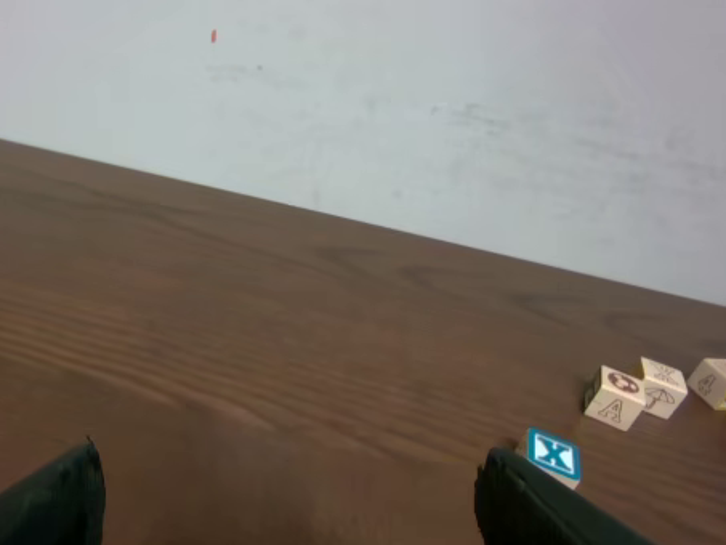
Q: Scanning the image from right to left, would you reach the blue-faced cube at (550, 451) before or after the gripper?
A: before
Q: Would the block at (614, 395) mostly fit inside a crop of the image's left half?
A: no
